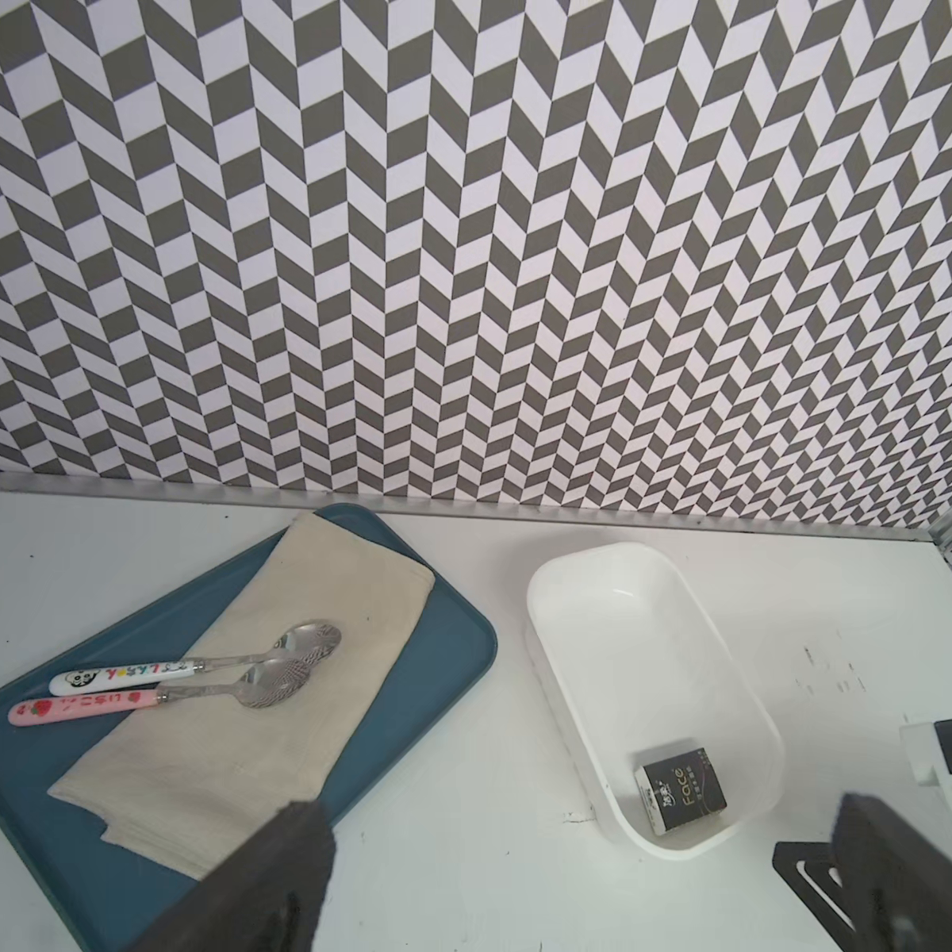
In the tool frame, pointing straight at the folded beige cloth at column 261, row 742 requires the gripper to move down.
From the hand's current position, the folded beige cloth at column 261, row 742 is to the left.
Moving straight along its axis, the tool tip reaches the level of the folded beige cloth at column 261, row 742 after 210mm.
